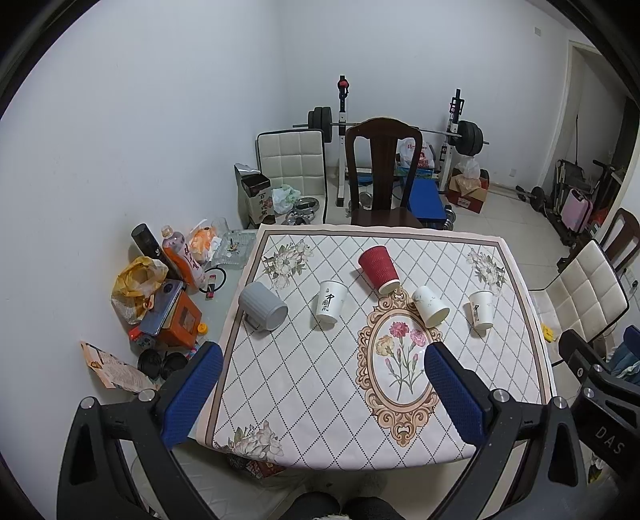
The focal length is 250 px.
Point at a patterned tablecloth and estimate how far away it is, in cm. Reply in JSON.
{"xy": [312, 384], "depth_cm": 49.5}
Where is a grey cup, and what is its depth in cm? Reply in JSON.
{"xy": [263, 306], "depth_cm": 54.5}
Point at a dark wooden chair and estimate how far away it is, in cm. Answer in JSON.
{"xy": [382, 172], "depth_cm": 123.9}
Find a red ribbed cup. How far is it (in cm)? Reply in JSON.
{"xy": [378, 264], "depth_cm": 61.2}
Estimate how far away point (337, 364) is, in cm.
52.3
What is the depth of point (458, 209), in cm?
202.8
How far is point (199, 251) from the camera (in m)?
0.730
